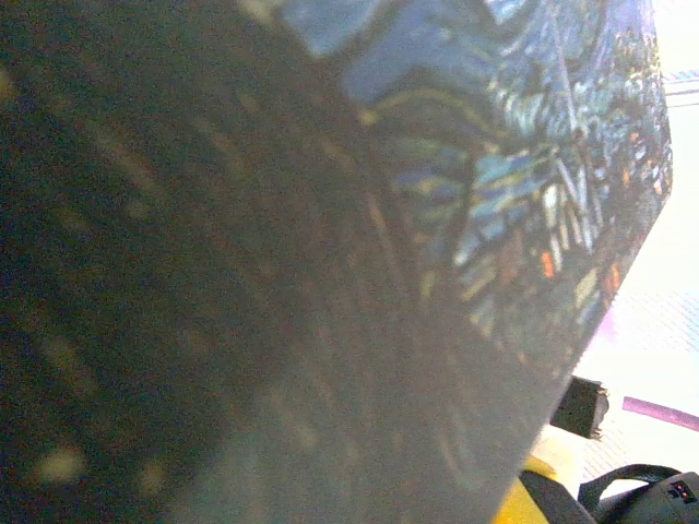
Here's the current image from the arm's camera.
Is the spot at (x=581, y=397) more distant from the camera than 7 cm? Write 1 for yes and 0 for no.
1

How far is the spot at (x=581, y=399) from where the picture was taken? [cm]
Looks like 17.7 cm.

